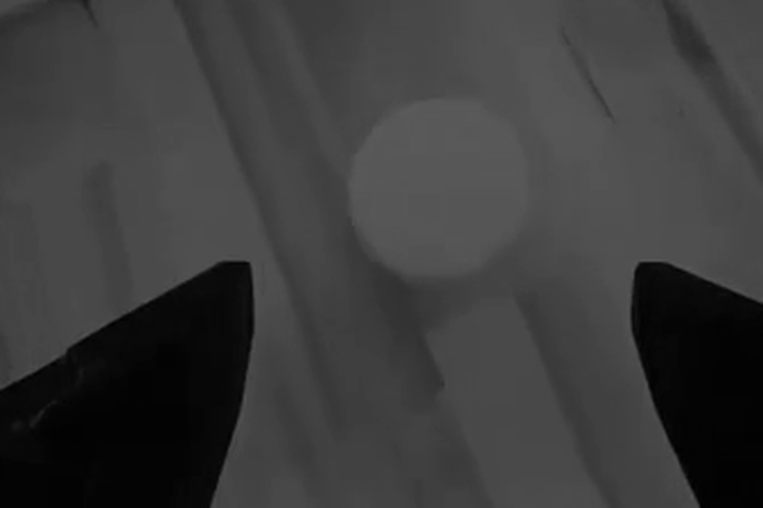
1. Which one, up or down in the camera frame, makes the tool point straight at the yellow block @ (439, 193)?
Up.
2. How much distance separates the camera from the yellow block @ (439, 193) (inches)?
4 inches.
